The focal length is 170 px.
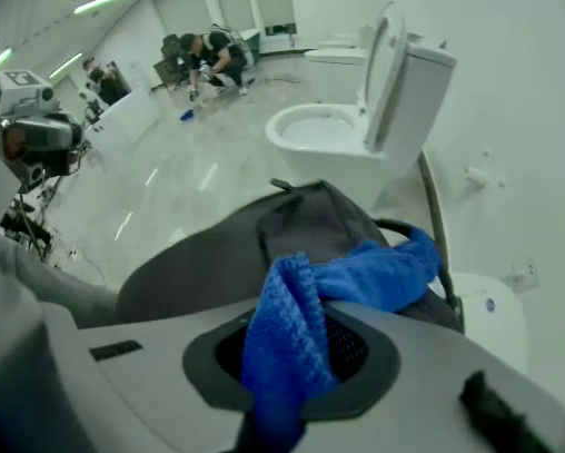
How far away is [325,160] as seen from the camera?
0.559 meters

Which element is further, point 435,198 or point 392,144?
point 435,198

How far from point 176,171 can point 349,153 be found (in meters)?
1.277

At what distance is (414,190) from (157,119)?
9.893 ft

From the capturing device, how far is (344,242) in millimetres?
156

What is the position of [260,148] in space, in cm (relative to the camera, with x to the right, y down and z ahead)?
(-16.3, -55.7, 112.6)

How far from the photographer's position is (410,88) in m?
0.244

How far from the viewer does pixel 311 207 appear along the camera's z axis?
6.44 inches

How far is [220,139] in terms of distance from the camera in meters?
1.260

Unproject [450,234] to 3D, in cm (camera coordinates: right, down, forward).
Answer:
(70.5, 4.7, 50.7)

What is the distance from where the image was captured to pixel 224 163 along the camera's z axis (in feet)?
3.668

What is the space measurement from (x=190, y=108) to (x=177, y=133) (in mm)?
574

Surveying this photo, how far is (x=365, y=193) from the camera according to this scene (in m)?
0.666

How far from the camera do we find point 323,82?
104.0 centimetres

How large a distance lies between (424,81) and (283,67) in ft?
9.329

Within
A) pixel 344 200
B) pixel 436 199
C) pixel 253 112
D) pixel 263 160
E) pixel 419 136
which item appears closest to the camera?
pixel 344 200

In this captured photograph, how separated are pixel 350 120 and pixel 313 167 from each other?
28.3cm

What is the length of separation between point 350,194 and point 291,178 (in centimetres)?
38.2

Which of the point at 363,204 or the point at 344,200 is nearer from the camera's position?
the point at 344,200

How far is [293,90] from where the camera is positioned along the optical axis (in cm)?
151.2

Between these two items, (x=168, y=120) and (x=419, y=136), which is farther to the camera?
(x=168, y=120)

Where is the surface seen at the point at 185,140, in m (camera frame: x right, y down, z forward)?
(-0.935, -0.789, 1.361)

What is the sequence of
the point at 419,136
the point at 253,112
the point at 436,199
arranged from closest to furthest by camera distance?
the point at 419,136 → the point at 436,199 → the point at 253,112
